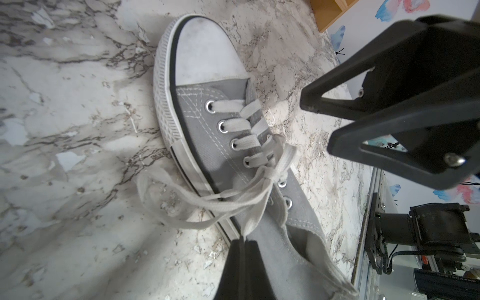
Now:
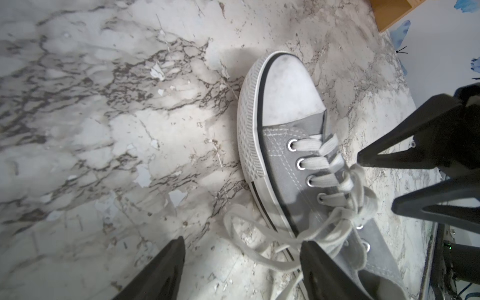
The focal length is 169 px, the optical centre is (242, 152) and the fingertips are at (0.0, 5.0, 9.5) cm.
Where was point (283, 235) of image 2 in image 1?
[206, 197]
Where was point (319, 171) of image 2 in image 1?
[241, 133]
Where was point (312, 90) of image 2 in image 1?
[233, 56]
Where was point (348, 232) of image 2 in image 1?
[269, 188]
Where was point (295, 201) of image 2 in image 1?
[218, 165]
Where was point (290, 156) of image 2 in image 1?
[210, 119]
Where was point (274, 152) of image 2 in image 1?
[190, 113]
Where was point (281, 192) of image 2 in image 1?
[201, 154]
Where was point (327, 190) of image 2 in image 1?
[251, 152]
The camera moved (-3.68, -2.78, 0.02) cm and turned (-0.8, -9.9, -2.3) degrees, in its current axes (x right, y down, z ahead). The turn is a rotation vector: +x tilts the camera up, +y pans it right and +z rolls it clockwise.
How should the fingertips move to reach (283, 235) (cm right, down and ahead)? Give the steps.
In image 1: (206, 197)
Lens distortion: small
With the camera's turn undone = (206, 197) rotated by (0.8, 9.9, 2.3) degrees = (234, 193)
Disparity in x = 234 - 283 = -49 px
Pixels from centre = 234 - 242 = -8 px
Depth = (focal length * move right - pixels from centre * move ahead) / disparity = (169 * (-3.68) - (-8) * 0.02) / (-49) = (-621.92 - (-0.16)) / (-49) = -621.76 / (-49) = 12.7 cm
Right of the camera ~ 3.1 cm
Down from the camera ~ 5.8 cm
Offset = (right, down, depth) - fingertips = (3.1, 5.8, 12.7) - (0.0, 5.0, 9.5) = (3.1, 0.8, 3.2) cm
Between the fingers? no
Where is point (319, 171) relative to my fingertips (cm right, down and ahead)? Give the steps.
In image 1: (241, 133)
Lens distortion: small
With the camera's turn undone = (241, 133) rotated by (0.8, 9.9, 2.3) degrees = (271, 131)
Disparity in x = 271 - 319 = -48 px
Pixels from centre = 271 - 242 = 29 px
Depth = (focal length * move right - pixels from centre * move ahead) / disparity = (169 * (-3.68) - 29 * 0.02) / (-48) = (-621.92 - 0.58) / (-48) = -622.5 / (-48) = 13.0 cm
Right of the camera = (x - centre x) * depth / focal length = (319 - 242) * 13.0 / 169 = 5.9 cm
Down from the camera = (y - centre y) * depth / focal length = (171 - 152) * 13.0 / 169 = 1.5 cm
Offset = (right, down, depth) - fingertips = (5.9, 1.5, 13.0) - (0.0, 5.0, 9.5) = (5.9, -3.5, 3.5) cm
Between the fingers? no
